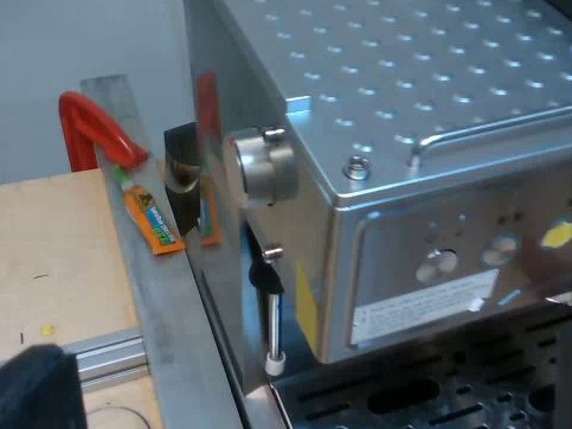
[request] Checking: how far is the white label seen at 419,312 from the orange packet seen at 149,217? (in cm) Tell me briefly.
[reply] Estimated: 35.4cm.
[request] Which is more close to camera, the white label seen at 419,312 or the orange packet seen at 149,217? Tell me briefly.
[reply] the white label
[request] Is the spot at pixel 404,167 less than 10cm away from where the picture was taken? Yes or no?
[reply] no
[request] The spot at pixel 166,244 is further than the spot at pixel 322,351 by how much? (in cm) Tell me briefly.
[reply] 28.6cm more distance.
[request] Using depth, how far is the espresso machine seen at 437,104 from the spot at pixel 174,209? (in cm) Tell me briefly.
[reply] Approximately 39.2cm.
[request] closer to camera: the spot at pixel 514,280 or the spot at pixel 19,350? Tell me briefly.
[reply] the spot at pixel 514,280
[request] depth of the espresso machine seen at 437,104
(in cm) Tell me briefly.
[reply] Estimated at 29.2cm.
